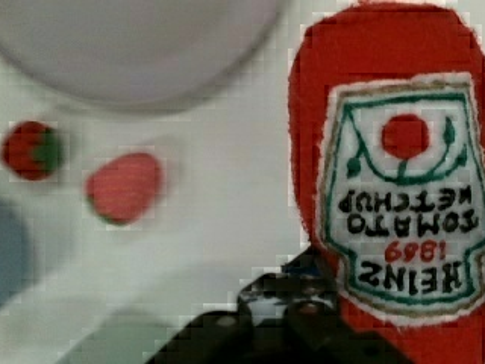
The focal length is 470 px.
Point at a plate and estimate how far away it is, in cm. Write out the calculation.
Location: (128, 50)
Opposite edges: (0, 52), (246, 52)
Size in the image = 246 - 0 = 246 px
Real size ≈ 17.4 cm
Distance = focal length * real size / size in the image = 470 * 17.4 / 246 = 33.2 cm
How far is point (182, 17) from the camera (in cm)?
32.4
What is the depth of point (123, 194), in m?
0.299
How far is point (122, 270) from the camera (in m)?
0.316
